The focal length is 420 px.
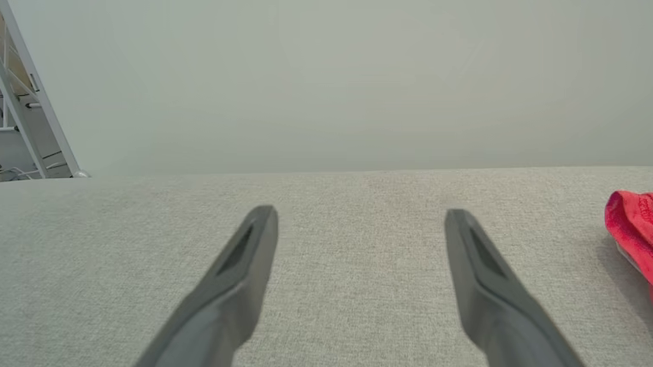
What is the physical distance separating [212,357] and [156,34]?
765mm

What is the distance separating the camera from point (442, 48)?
61.0cm

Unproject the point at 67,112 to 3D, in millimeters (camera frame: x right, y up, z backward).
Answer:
(-533, 146, -872)

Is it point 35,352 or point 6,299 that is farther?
point 6,299

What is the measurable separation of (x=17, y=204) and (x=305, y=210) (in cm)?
37.3

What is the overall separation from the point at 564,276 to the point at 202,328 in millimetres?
298

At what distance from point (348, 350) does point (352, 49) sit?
19.55 inches

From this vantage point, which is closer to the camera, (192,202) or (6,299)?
(6,299)

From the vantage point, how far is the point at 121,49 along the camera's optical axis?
29.93 inches

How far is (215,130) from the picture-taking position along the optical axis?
2.602ft

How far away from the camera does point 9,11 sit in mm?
780

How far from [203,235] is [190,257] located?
33mm

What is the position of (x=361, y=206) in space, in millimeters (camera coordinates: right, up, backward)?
(35, -24, -421)

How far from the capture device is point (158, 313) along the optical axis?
1.015 ft

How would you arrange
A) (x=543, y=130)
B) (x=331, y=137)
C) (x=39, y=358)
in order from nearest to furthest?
(x=39, y=358)
(x=543, y=130)
(x=331, y=137)

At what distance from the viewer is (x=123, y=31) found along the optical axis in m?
0.740

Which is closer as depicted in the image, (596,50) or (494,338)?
(494,338)

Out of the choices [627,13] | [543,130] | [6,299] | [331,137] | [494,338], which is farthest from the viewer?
[331,137]

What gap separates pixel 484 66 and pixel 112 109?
692 millimetres

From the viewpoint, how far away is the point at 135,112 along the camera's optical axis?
82.2cm

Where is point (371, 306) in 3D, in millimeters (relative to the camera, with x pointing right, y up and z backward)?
(31, -86, -291)

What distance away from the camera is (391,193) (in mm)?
445

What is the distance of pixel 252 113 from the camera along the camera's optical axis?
2.468 ft
